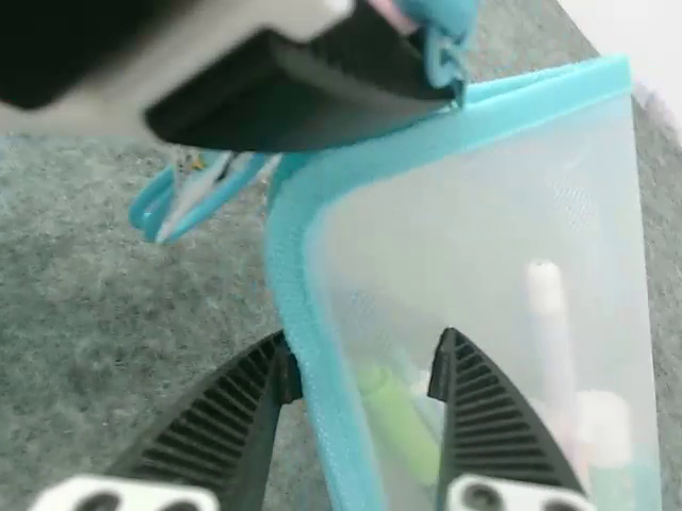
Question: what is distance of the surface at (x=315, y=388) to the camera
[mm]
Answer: 119 mm

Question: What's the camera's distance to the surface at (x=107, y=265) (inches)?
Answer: 7.3 in

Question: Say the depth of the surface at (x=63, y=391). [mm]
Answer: 162 mm

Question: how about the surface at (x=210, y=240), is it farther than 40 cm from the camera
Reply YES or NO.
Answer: NO

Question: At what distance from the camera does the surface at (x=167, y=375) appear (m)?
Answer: 0.175 m

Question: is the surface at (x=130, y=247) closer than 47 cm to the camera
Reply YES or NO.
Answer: YES

